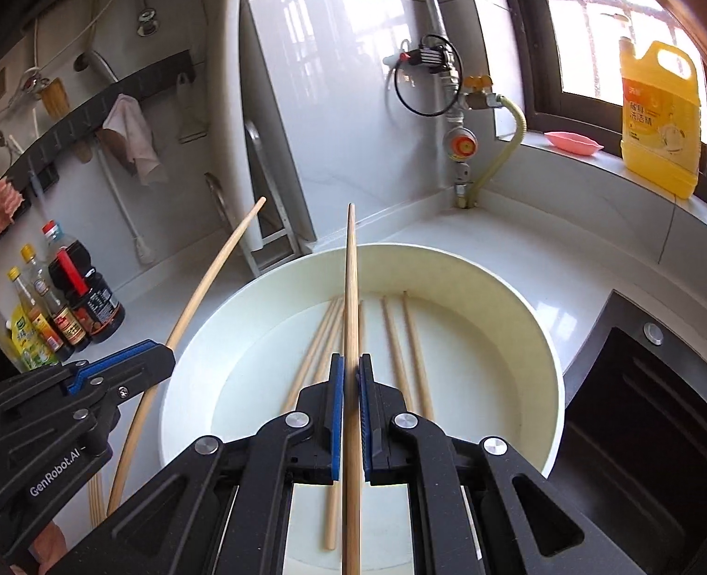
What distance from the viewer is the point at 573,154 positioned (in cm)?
29.4

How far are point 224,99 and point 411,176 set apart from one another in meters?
0.31

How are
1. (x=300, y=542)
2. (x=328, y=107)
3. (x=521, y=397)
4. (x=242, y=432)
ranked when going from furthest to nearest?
(x=328, y=107) → (x=242, y=432) → (x=521, y=397) → (x=300, y=542)

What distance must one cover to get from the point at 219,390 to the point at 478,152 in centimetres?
51.3

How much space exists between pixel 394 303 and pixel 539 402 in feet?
0.57

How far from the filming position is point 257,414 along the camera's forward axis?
21.6 cm

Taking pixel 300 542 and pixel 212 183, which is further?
pixel 212 183

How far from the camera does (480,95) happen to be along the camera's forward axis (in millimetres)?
317

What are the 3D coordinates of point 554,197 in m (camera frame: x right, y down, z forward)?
(0.307, -0.140, 0.342)

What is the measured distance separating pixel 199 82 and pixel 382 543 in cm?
67.5

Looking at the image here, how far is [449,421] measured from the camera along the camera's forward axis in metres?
0.18

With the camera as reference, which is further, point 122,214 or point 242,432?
point 122,214

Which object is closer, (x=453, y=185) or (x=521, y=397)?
(x=521, y=397)

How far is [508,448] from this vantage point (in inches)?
2.40

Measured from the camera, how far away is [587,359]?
8.23 inches

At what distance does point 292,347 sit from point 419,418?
0.21m

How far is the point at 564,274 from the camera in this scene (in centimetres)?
30.5

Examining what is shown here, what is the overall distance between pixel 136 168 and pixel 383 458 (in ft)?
1.87

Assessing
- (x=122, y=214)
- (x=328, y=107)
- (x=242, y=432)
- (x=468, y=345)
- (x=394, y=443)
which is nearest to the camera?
(x=394, y=443)

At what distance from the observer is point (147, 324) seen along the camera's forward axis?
40.5 cm

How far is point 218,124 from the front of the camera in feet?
0.99

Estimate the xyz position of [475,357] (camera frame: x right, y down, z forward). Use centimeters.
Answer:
(10.3, 5.8, 22.1)

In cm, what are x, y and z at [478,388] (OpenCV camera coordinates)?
(9.8, 7.8, 19.8)
